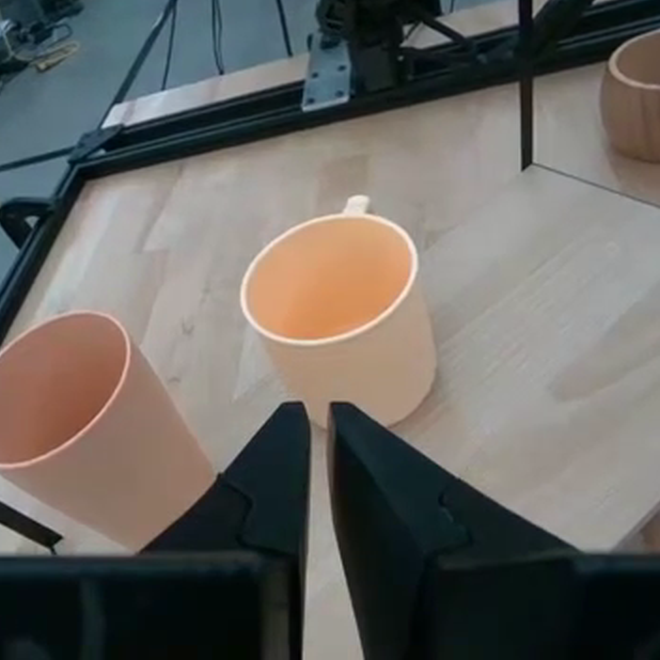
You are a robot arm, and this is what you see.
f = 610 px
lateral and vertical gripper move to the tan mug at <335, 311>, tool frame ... right: 1.2 inches and down: 2.1 inches
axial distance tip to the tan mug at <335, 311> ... 9.0 inches
